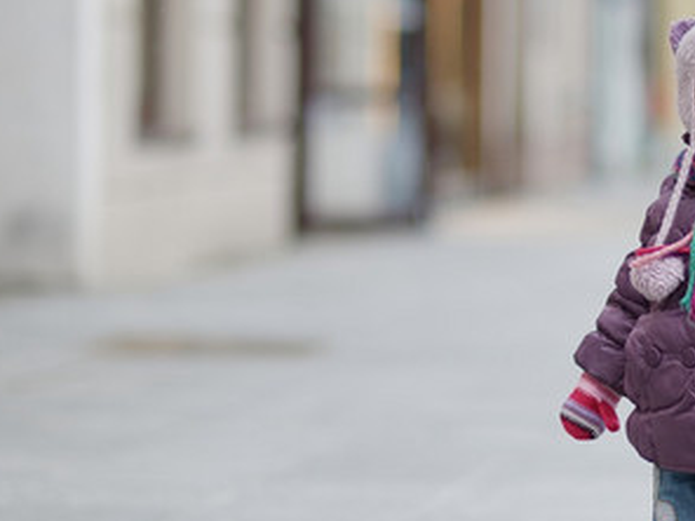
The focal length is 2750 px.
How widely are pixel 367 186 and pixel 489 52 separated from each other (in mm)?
6828

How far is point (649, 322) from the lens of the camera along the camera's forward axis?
502cm

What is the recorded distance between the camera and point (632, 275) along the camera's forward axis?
5013mm

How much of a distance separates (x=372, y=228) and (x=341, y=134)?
732mm

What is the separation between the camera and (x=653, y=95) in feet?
137

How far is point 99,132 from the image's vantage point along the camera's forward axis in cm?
1518

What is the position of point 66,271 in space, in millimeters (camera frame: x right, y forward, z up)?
(-1514, 14916, -57)

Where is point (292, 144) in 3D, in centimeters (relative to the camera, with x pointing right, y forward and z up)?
(-40, 1983, 84)

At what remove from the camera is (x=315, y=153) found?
20263 mm

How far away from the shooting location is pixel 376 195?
20556 millimetres

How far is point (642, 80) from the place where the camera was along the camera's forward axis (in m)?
39.5

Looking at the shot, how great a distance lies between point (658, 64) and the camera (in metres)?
43.1

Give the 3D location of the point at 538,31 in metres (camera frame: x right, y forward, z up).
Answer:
(2.05, 29.34, 2.45)

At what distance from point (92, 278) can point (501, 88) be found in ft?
42.0

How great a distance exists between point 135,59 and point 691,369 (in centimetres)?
1141

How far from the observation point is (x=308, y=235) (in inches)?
791

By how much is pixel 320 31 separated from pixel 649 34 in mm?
21830
